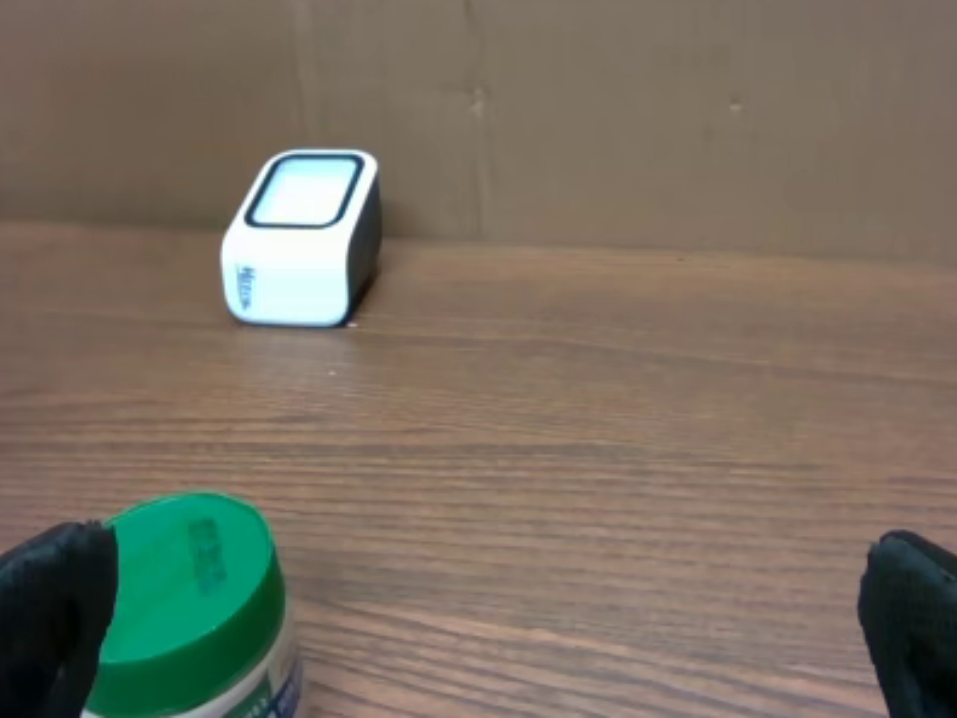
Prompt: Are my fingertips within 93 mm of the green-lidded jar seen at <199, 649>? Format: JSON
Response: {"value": false}

